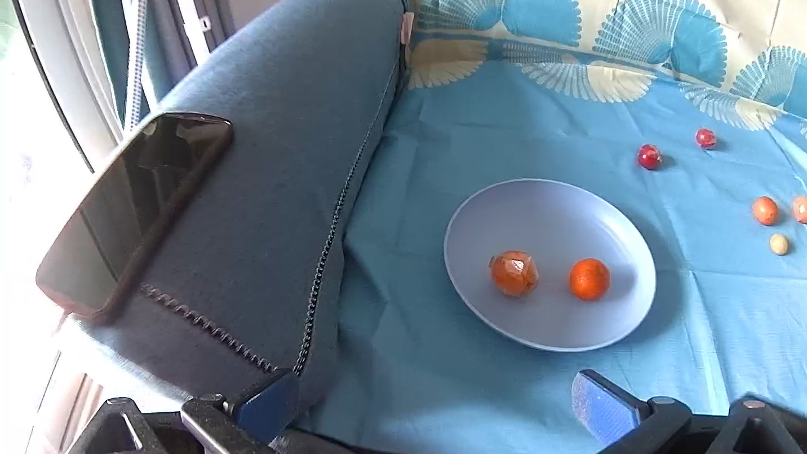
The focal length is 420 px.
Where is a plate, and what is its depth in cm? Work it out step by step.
Pixel: (563, 199)
Endpoints: (448, 223), (650, 307)
Span in the image = √((650 - 448)² + (307 - 223)²) = 219 px
True span ≈ 19.7 cm
Distance from the camera = focal length · true span / span in the image = 420 · 19.7 / 219 = 37.8 cm
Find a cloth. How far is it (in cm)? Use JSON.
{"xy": [479, 132], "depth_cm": 51.8}
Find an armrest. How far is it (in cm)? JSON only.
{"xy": [282, 132], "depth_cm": 29.7}
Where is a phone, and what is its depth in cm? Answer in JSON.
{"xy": [134, 210], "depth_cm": 19.9}
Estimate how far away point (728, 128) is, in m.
0.553
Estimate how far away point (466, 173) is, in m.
0.467
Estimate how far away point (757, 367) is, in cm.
31.4
